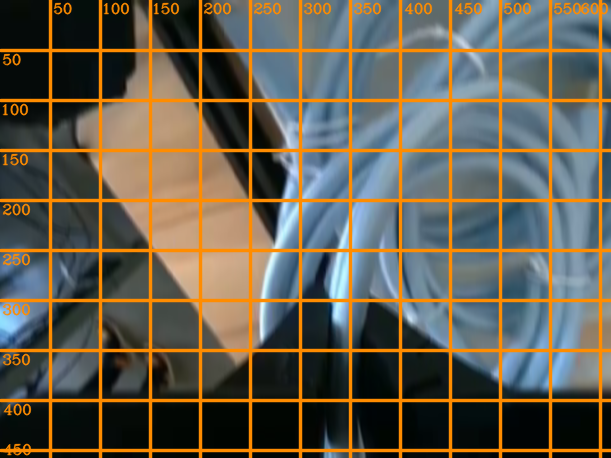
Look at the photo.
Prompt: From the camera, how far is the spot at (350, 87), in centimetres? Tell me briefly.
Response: Close to 13 cm.

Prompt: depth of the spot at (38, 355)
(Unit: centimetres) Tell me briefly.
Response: I'd say 111 cm.

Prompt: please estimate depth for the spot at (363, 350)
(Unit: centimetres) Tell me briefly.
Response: The camera is 8 cm from the spot at (363, 350).

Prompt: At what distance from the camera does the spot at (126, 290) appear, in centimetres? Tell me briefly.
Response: Maybe 158 cm.

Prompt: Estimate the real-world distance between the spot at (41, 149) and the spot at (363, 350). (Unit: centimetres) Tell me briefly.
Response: Roughly 154 cm.

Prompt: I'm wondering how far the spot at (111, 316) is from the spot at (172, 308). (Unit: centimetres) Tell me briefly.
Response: Approximately 33 cm.

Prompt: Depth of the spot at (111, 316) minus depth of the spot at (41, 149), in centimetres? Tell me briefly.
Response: 38 cm more distance.

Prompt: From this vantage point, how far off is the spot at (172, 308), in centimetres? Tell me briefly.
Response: About 158 cm from the camera.

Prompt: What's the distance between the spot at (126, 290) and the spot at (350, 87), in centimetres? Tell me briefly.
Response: About 164 cm, straight-line.

